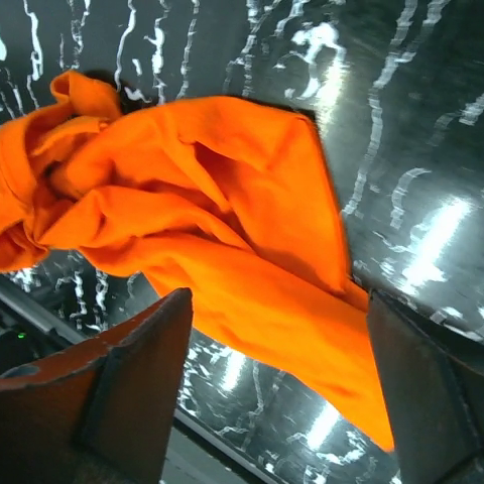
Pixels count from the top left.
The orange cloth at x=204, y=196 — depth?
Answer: 10.9 inches
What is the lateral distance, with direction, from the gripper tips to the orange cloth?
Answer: left: 2.0 inches
